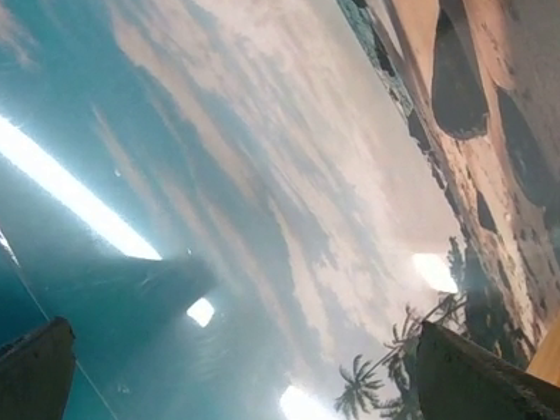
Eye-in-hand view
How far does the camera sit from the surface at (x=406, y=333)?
Approximately 23.0cm

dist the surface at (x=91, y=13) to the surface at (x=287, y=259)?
Approximately 8.9cm

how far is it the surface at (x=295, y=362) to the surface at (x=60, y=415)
Approximately 8.0cm

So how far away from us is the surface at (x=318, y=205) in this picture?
Approximately 19.9cm

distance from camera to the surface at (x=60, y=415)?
Approximately 14.1cm

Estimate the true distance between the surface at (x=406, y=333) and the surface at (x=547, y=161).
Approximately 11.4cm

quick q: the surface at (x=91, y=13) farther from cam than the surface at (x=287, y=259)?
No

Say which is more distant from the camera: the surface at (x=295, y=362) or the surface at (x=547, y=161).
The surface at (x=547, y=161)

